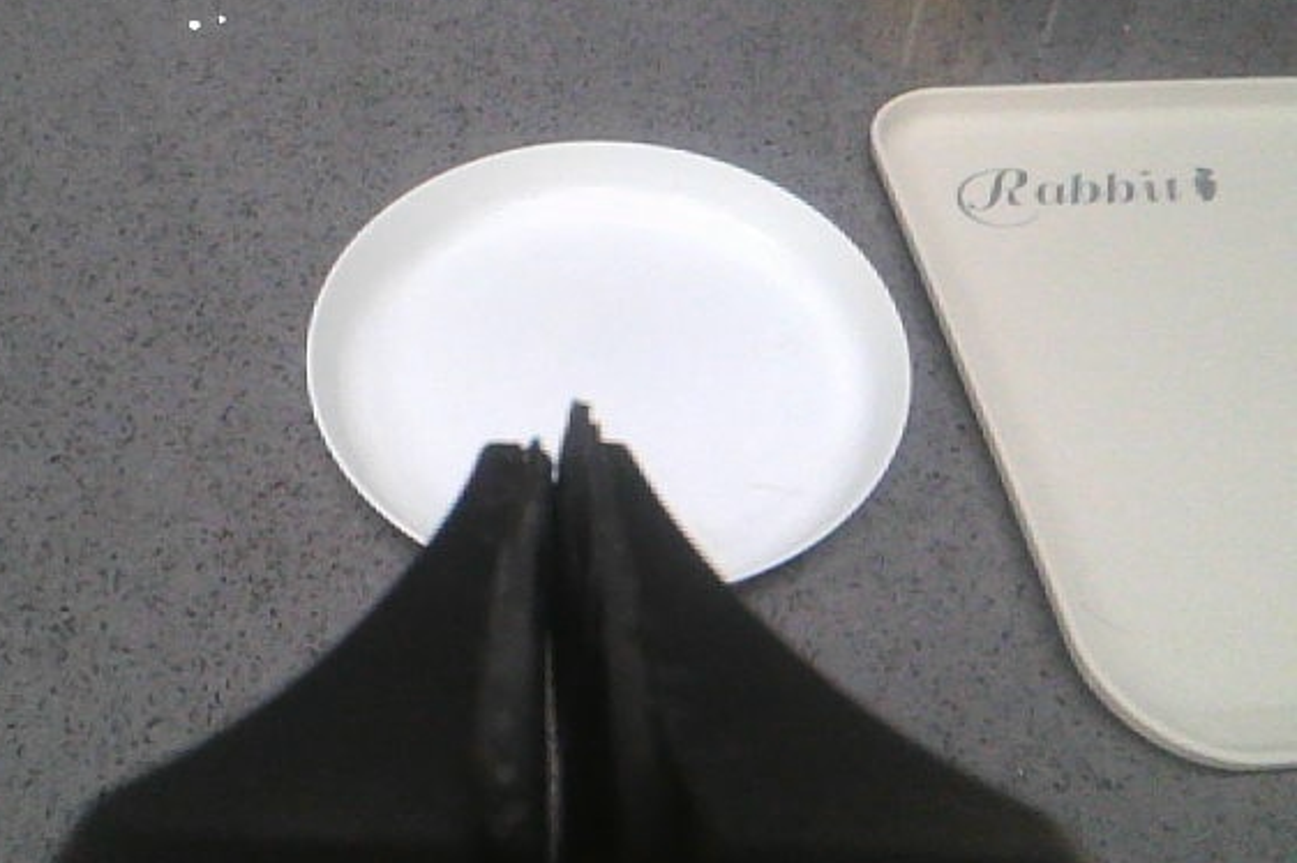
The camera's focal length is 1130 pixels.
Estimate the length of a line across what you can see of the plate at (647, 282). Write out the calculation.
Real size ≈ 18.5 cm
Edges: (313, 315), (908, 389)
Size in pixels = sqrt((908 - 313)^2 + (389 - 315)^2) = 600 px
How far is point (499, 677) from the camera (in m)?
0.074
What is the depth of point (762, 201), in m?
0.403
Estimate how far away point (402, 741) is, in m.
0.065
